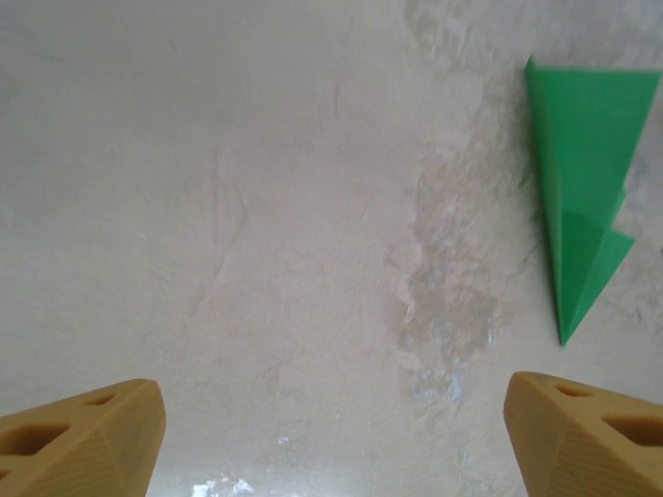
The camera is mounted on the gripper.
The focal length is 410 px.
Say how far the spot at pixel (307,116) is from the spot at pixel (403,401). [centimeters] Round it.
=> 17 centimeters
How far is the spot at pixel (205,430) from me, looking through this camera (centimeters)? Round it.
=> 19 centimeters
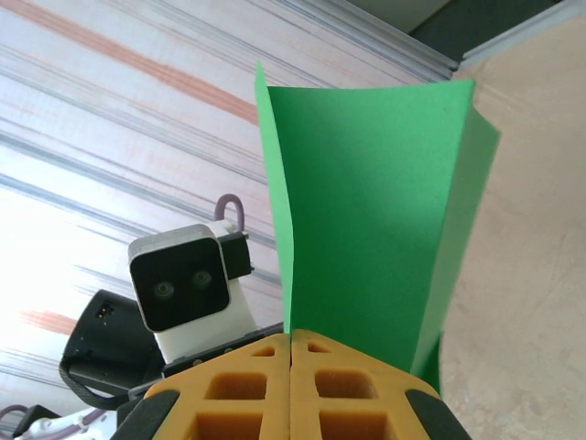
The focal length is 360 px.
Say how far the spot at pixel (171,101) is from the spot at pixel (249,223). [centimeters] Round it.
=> 27 centimeters
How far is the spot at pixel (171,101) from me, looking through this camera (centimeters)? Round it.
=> 67 centimeters
